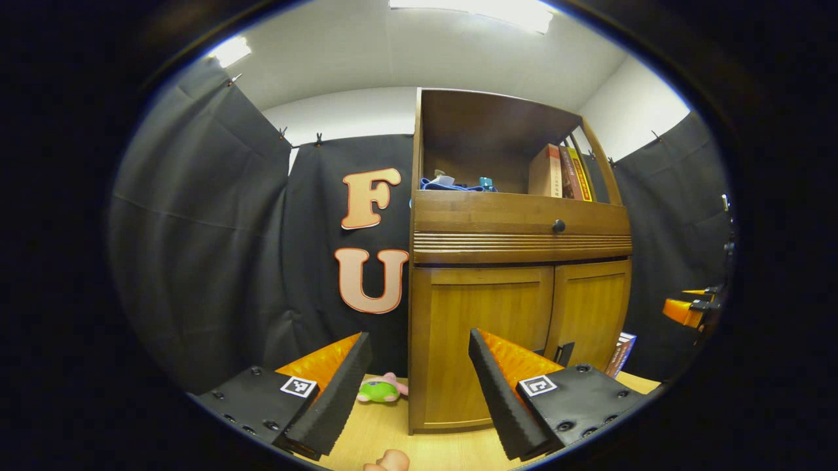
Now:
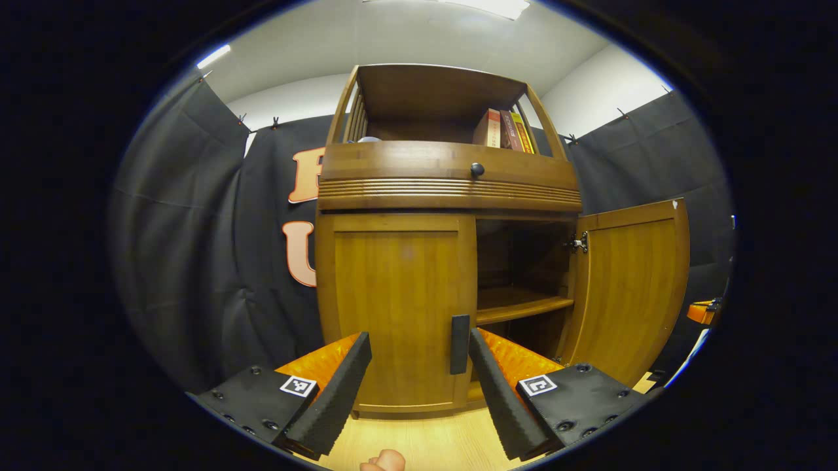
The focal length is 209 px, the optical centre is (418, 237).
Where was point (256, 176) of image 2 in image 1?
[303, 196]
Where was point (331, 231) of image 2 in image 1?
[428, 283]
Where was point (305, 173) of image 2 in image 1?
[358, 198]
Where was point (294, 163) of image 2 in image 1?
[345, 186]
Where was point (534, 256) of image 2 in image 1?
hidden
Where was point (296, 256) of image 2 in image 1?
[350, 282]
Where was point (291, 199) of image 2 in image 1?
[344, 224]
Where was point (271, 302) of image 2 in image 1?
[318, 324]
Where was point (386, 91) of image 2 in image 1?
[444, 119]
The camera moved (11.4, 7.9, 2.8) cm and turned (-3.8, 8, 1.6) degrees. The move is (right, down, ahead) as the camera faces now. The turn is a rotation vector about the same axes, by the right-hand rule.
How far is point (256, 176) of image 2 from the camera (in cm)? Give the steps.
In image 1: (303, 196)
Lens distortion: too large to triangulate
Estimated depth ≈ 76.2 cm
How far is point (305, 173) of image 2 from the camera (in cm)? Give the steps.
In image 1: (358, 198)
Lens distortion: too large to triangulate
Estimated depth ≈ 79.6 cm
